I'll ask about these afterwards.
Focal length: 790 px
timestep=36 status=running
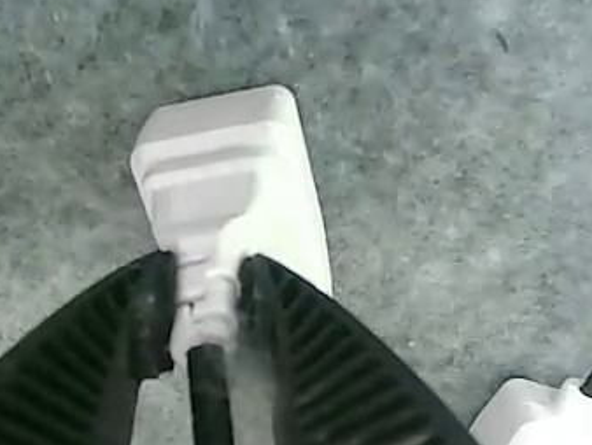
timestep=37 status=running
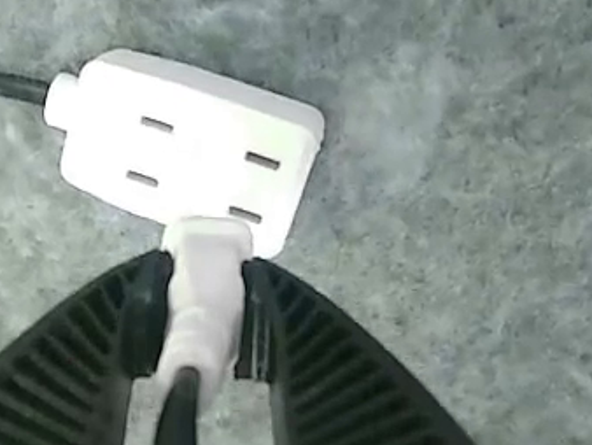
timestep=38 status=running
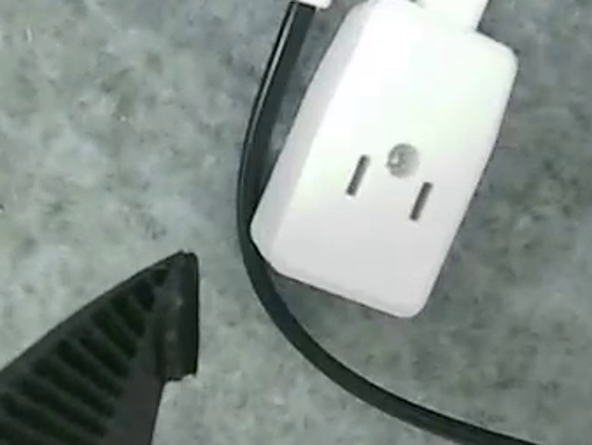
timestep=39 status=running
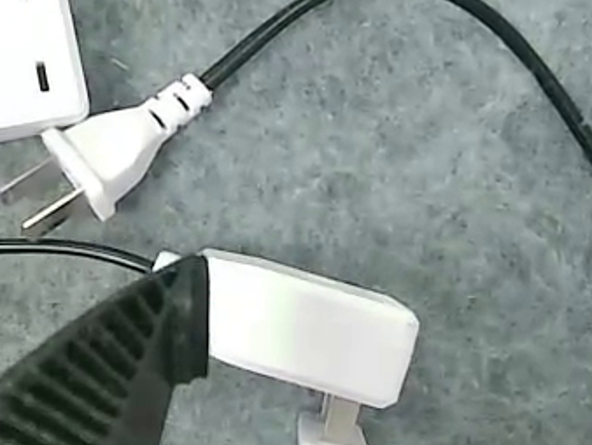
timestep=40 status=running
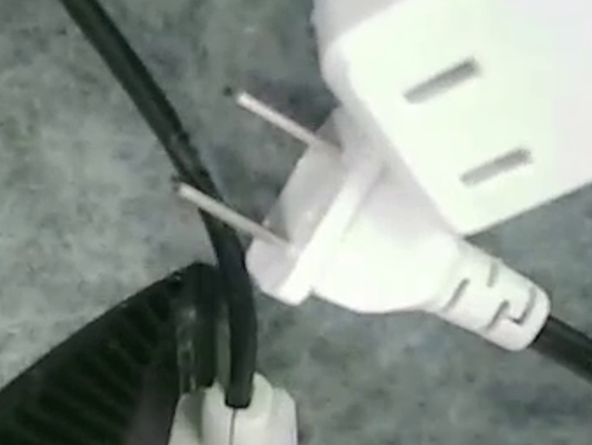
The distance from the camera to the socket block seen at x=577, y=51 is 7.3 cm.
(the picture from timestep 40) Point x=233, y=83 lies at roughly 10.0 cm from the camera.
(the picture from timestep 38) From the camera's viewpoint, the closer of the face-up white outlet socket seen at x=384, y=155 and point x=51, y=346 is point x=51, y=346.
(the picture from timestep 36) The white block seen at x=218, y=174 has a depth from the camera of 13.1 cm.
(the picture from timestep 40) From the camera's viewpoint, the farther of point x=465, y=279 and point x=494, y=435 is point x=494, y=435.
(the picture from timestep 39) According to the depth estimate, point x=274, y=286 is 16.7 cm from the camera.
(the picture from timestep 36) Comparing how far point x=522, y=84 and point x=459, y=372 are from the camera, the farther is point x=459, y=372.
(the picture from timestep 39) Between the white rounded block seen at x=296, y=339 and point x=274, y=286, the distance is 1.2 cm.
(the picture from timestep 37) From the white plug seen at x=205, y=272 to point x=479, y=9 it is 8.5 cm.
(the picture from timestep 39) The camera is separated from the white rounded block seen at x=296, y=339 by 16.6 cm.
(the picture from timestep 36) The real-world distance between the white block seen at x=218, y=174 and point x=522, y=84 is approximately 6.4 cm.
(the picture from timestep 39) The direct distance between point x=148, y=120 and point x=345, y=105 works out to 4.9 cm.
